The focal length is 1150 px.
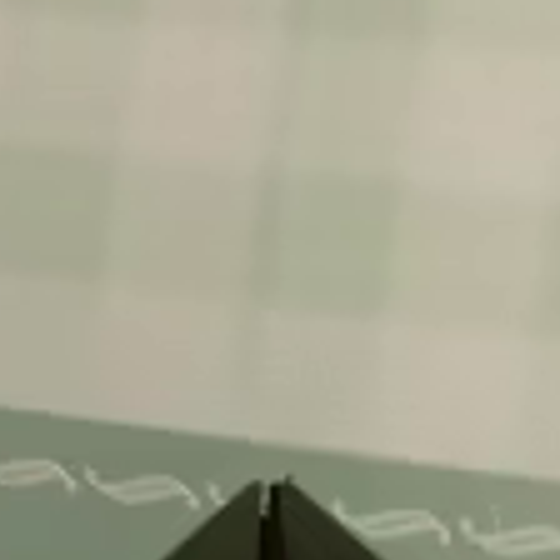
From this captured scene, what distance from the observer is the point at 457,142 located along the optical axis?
0.32 meters

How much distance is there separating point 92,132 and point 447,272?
109 millimetres

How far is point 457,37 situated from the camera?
1.035 ft

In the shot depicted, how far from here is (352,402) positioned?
0.33 meters

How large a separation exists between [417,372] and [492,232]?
45mm

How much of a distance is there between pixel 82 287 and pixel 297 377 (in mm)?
68

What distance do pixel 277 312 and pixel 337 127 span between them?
56 millimetres

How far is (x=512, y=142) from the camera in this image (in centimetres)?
31.7

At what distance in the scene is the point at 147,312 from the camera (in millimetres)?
333

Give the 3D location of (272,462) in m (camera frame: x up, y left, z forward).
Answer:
(-0.053, 0.002, 0.335)

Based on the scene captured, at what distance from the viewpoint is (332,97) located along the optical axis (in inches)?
12.67

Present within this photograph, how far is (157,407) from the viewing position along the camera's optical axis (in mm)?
335

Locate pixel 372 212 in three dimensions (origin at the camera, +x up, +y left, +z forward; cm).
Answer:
(1.9, -2.6, 32.6)

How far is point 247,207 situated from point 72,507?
104mm

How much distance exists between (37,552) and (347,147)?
15.2cm

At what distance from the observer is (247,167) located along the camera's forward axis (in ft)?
1.07

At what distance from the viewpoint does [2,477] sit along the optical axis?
0.34m

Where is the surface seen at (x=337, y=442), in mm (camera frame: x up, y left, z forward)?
(-47, -17, 331)
